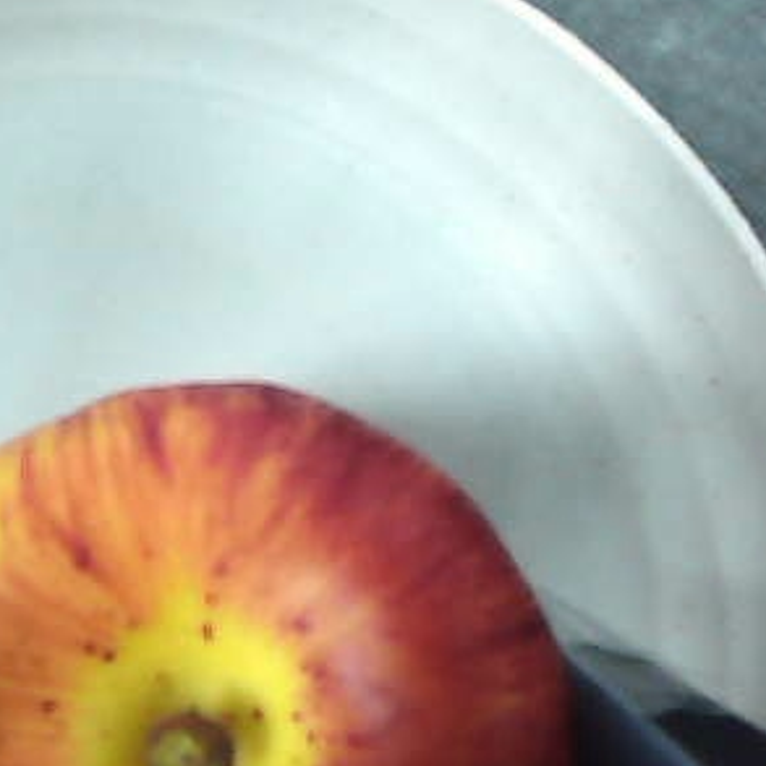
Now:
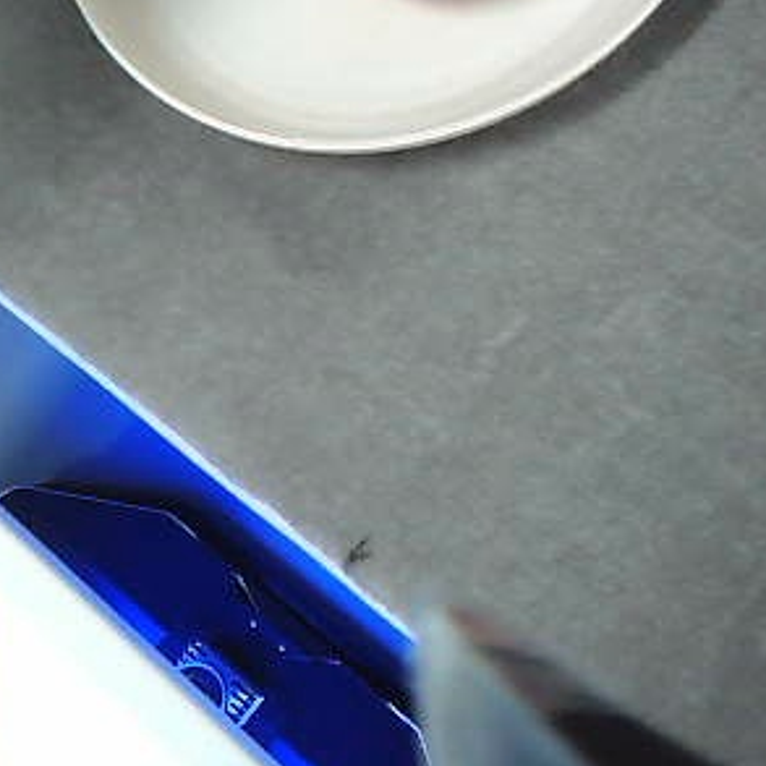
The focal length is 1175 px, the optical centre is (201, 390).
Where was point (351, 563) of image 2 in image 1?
out of view
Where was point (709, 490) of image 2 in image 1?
out of view
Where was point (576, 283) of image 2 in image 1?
out of view
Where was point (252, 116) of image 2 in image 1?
out of view
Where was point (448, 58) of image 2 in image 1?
out of view
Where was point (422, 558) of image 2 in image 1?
out of view
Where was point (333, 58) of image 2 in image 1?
out of view
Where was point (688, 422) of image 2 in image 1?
out of view
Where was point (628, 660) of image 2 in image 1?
out of view
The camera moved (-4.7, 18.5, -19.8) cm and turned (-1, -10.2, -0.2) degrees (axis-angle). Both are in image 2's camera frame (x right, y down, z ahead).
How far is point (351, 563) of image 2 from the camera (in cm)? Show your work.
Same point in image 1: out of view, so can't triangulate
Estimated depth ~ 32.1 cm
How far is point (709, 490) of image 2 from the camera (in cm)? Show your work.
Same point in image 1: out of view, so can't triangulate
Estimated depth ~ 30.2 cm
